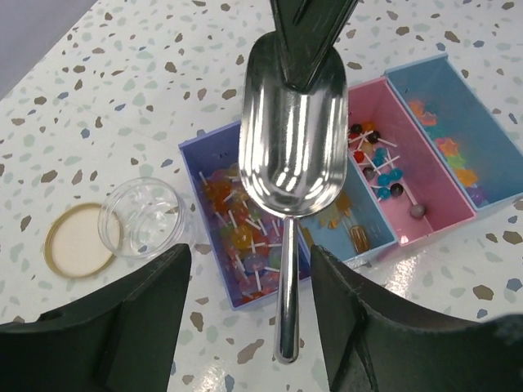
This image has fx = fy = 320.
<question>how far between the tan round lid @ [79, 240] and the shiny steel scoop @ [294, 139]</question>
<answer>About 304 millimetres.</answer>
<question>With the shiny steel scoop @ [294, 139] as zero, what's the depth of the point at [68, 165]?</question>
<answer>About 227 millimetres.</answer>
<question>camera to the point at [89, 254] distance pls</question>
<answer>About 351 millimetres.</answer>
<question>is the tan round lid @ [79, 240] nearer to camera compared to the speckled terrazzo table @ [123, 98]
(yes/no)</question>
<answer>Yes.</answer>
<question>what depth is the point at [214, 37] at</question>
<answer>About 474 millimetres.</answer>
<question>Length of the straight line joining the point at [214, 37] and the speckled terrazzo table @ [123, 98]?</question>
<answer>About 162 millimetres.</answer>
